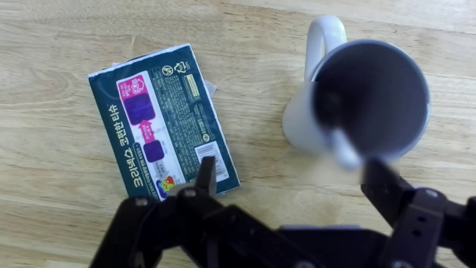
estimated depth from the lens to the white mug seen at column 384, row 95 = 223 millimeters.
